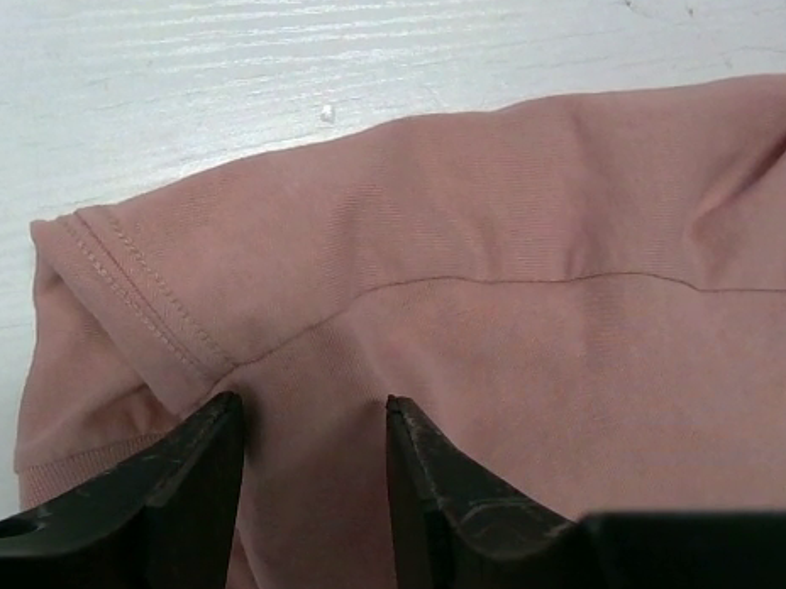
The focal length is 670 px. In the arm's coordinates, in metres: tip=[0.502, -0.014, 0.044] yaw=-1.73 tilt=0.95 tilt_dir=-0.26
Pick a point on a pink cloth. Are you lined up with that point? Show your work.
Pink cloth: pixel (625, 288)
Spot straight below the gripper: (309, 409)
Gap right in the image ≈ 0.080 m
Gap up in the image ≈ 0.029 m
Image right, in the arm's axes = (cos(yaw), sin(yaw)) = (cos(-1.73), sin(-1.73)) = (-0.159, -0.987)
Image up, in the arm's axes = (-sin(yaw), cos(yaw)) = (0.987, -0.159)
Move = gap right · image right + gap up · image up = 0.080 · (-0.159, -0.987) + 0.029 · (0.987, -0.159) = (0.016, -0.084) m
New position = tip + move = (0.502, -0.014) + (0.016, -0.084) = (0.518, -0.098) m
Distance to move = √(0.016² + (-0.084)²) = 0.086 m
Lined up (within 0.02 m)? 0.086 ≥ 0.02, so no
